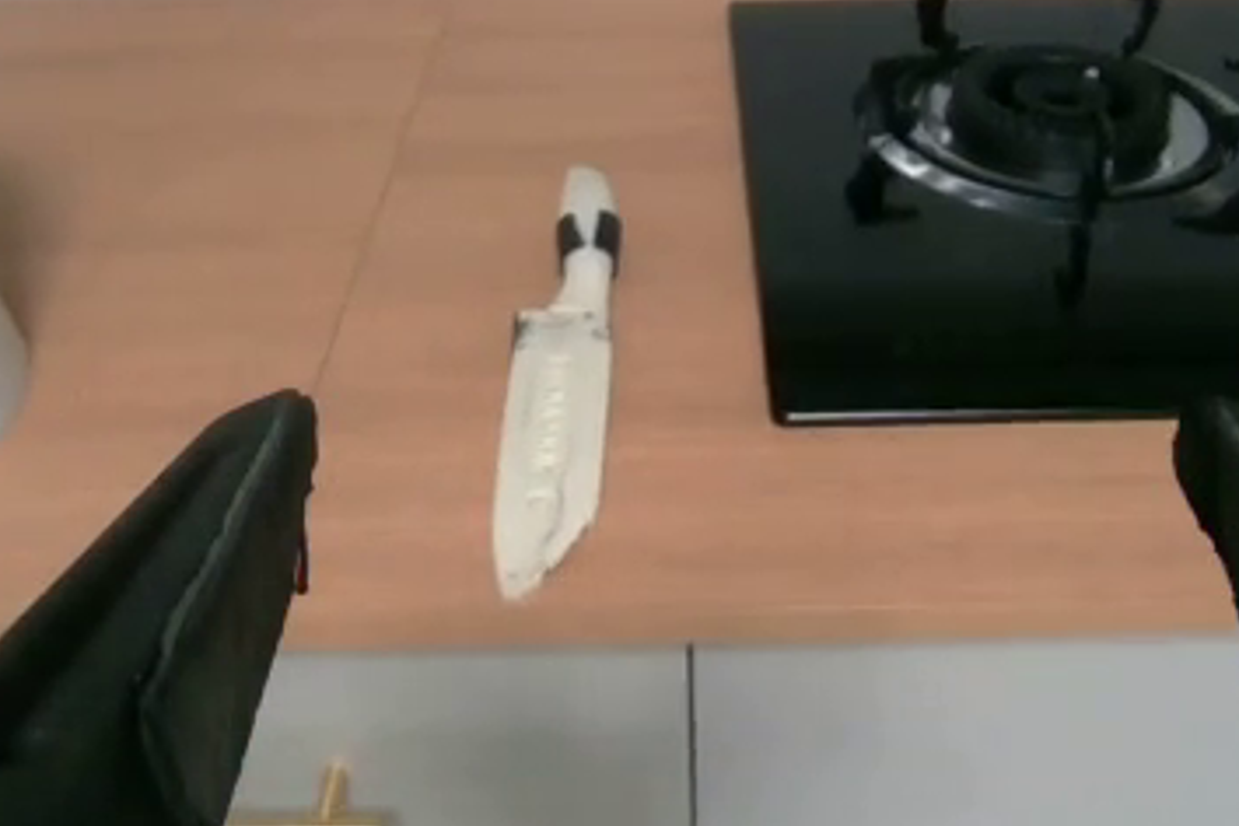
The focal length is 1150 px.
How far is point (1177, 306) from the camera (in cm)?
53.9
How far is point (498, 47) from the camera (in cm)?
73.7
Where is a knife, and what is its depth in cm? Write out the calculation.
Location: (561, 334)
Opposite edges: (510, 379), (607, 389)
Apparent size = sqrt((607 - 510)^2 + (389 - 379)^2) = 98 px
True size ≈ 4.3 cm
Depth = focal length * true size / apparent size = 1150 * 4.3 / 98 = 50.5 cm
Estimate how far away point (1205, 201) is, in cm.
59.8
